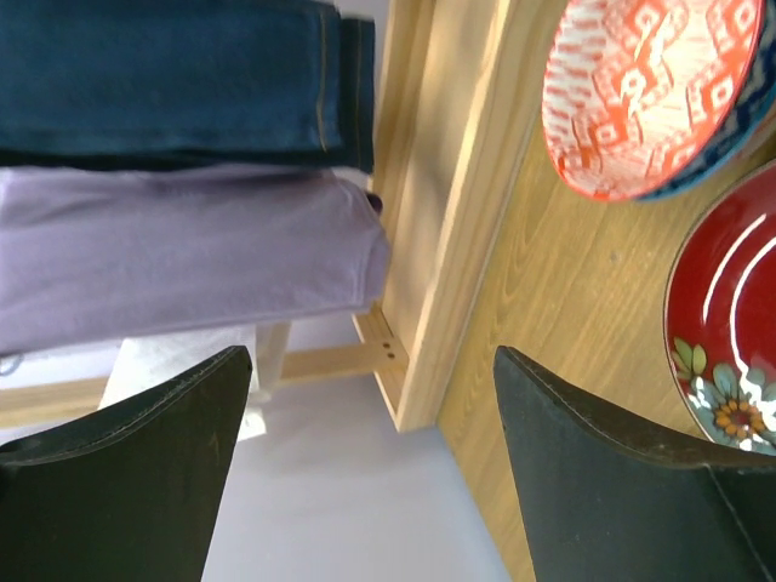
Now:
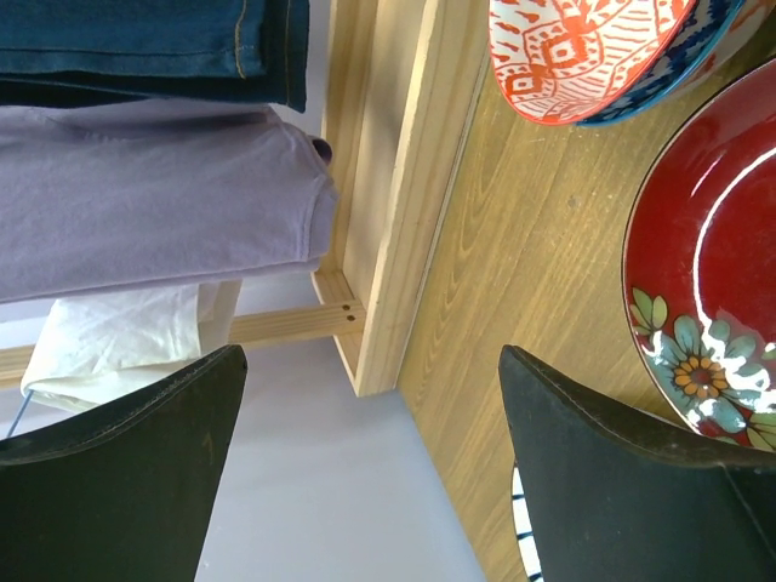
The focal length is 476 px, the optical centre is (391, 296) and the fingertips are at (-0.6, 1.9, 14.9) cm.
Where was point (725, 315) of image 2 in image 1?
[760, 364]
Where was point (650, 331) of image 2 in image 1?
[691, 376]
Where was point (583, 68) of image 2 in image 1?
[625, 148]
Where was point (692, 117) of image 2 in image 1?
[725, 193]
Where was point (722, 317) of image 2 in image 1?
[757, 365]
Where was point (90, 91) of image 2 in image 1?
[195, 162]
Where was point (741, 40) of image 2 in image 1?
[759, 142]
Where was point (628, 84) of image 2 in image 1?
[667, 169]
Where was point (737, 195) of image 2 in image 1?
[766, 263]
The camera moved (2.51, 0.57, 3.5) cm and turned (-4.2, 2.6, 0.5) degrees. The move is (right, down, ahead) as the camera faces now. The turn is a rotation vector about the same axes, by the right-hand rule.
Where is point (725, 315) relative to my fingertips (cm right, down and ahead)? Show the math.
Same point in image 1: (760, 364)
Lens distortion: small
With the camera's turn undone = (760, 364) rotated by (4.2, -2.6, -0.5) degrees = (724, 324)
Disparity in y = 324 − 315 = 9 px, too small to triangulate
Depth ≈ 19.4 cm
Right of the camera ≈ 13.8 cm
Down from the camera ≈ 0.8 cm
Offset = (right, down, depth) − fingertips = (13.8, 0.8, 19.4) − (-0.6, 1.9, 14.9) = (14.4, -1.1, 4.5) cm
Between the fingers? no
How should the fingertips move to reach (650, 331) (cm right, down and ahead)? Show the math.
Same point in image 1: (691, 376)
Lens distortion: small, but the parallax is too slight for a reliable depth
Depth ≈ 21.6 cm
Right of the camera = (x − centre x) × depth ÷ focal length = (650 − 391) × 21.6 ÷ 476 = 11.8 cm
Down from the camera = (y − centre y) × depth ÷ focal length = (331 − 296) × 21.6 ÷ 476 = 1.6 cm
Offset = (right, down, depth) − fingertips = (11.8, 1.6, 21.6) − (-0.6, 1.9, 14.9) = (12.4, -0.3, 6.7) cm
Between the fingers? no
